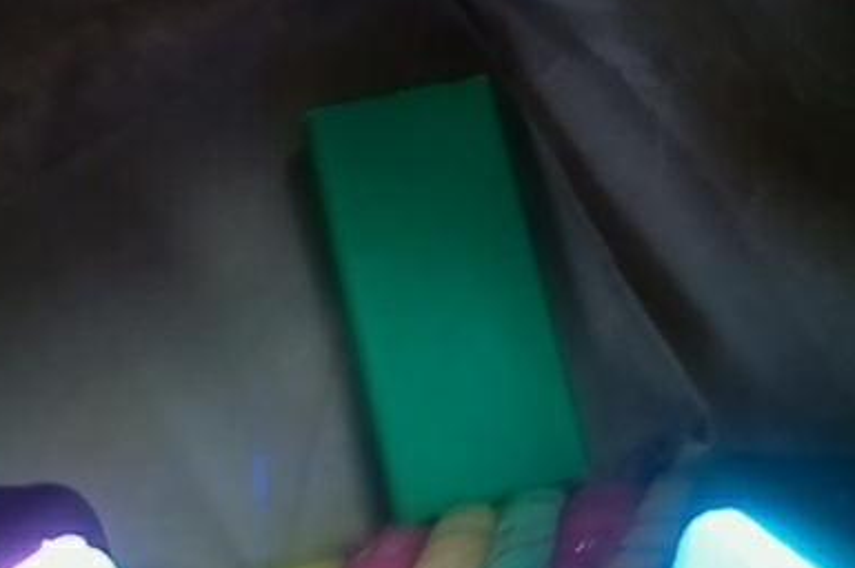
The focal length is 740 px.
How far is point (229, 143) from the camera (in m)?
0.125
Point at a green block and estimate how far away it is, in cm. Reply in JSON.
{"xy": [445, 298], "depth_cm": 11.0}
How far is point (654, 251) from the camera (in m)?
0.119
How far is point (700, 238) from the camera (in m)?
0.117
